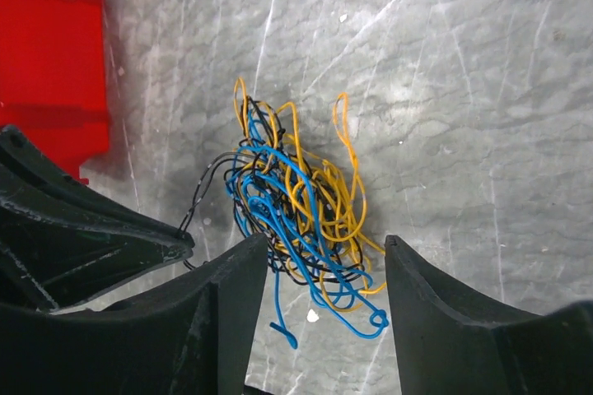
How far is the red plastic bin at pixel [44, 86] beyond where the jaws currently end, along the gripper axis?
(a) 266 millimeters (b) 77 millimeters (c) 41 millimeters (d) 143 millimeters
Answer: (d)
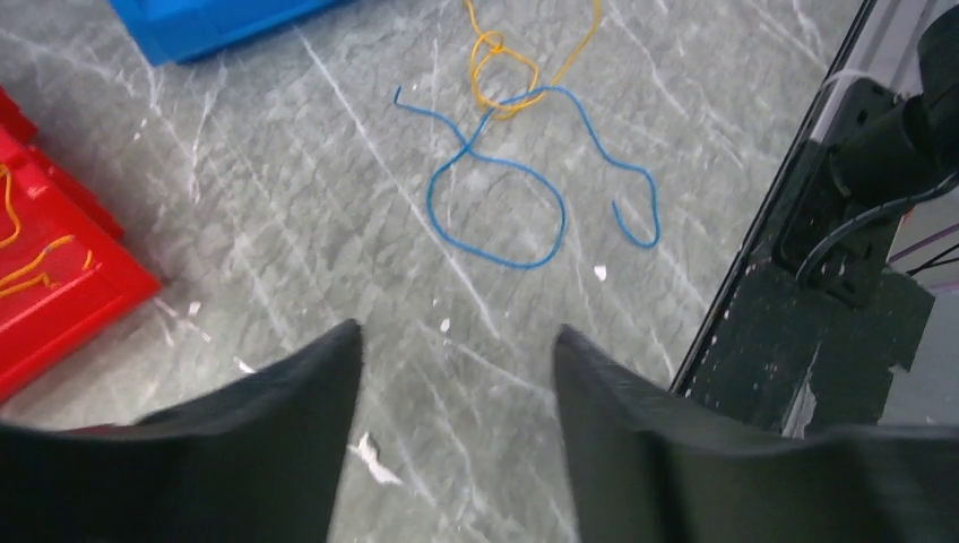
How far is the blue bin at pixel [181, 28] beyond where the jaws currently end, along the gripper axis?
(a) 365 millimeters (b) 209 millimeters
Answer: (b)
